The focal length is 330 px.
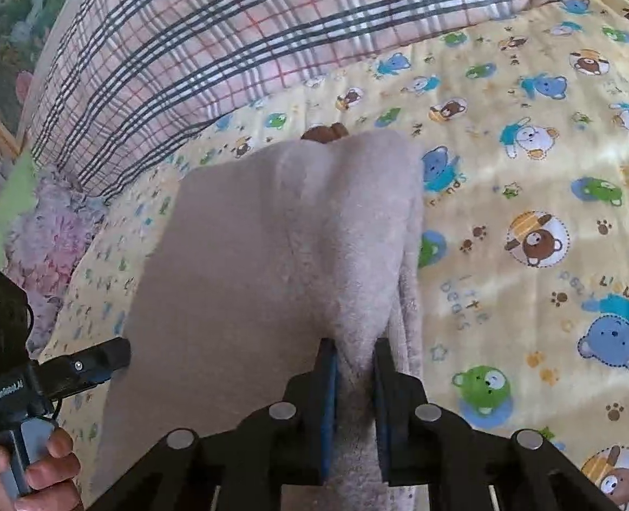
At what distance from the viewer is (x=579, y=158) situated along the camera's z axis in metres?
0.131

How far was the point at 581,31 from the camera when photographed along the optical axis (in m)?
0.155

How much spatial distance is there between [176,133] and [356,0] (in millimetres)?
338

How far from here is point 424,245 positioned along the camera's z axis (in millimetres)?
173

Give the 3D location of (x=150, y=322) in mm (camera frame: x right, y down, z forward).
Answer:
(-113, 45, 206)

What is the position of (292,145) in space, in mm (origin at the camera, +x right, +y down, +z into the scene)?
(-16, -77, 225)

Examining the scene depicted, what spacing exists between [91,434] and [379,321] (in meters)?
0.337

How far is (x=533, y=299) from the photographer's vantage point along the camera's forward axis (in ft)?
0.393

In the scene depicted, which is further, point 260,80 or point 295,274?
point 260,80

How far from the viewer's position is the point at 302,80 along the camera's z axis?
0.349m

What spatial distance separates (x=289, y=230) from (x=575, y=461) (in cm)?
17.0

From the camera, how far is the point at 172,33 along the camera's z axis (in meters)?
0.325

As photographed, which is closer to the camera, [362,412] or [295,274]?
[362,412]

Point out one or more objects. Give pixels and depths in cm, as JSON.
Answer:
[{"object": "beige fleece garment", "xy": [269, 284], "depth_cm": 16.6}]

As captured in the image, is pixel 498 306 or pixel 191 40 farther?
pixel 191 40

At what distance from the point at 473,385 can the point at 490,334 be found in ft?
0.077

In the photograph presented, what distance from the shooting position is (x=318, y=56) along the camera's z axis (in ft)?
1.092

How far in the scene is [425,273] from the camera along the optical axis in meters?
0.165
